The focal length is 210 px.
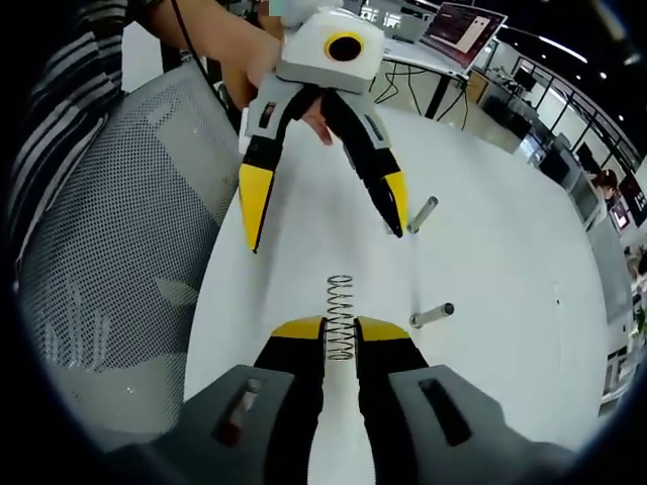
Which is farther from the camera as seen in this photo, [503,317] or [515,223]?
[515,223]

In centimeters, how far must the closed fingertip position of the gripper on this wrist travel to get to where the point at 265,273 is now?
10.6

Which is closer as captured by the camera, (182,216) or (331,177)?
(182,216)

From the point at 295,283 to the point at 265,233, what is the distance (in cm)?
6.6

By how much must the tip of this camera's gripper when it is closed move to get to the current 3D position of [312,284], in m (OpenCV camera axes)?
(-0.023, -0.011, 0.078)

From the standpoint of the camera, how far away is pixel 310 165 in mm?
301

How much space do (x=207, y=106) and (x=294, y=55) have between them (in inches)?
6.68

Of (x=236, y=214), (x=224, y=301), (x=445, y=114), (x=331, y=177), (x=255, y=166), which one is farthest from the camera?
(x=445, y=114)

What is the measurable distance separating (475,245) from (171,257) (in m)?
0.388

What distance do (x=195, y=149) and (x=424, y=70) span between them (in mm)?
507

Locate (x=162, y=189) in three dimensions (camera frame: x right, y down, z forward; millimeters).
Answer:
(-171, -43, 162)

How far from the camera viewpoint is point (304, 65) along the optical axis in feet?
0.357

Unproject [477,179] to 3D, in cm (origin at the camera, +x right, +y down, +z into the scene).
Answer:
(30.6, -11.1, 36.9)

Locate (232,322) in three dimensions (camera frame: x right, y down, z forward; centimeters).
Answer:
(-9.2, 8.3, 16.9)

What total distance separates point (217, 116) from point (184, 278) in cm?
20.4

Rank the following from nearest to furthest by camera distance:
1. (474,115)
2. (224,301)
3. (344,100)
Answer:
(344,100)
(224,301)
(474,115)

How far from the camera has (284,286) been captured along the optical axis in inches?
7.80

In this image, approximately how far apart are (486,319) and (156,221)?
387mm

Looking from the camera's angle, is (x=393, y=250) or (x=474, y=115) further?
(x=474, y=115)

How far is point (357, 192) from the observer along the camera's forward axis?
0.927 feet

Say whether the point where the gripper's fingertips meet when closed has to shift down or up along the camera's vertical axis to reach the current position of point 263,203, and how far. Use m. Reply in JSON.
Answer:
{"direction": "up", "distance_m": 0.077}

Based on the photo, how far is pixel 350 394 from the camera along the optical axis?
5.81 inches

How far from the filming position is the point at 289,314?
0.602 feet

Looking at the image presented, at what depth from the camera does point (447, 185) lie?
330 millimetres

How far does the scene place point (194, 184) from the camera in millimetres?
202

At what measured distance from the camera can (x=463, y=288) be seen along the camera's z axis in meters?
0.223

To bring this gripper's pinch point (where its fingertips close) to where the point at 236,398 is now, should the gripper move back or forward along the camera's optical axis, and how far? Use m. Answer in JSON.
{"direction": "back", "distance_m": 0.084}
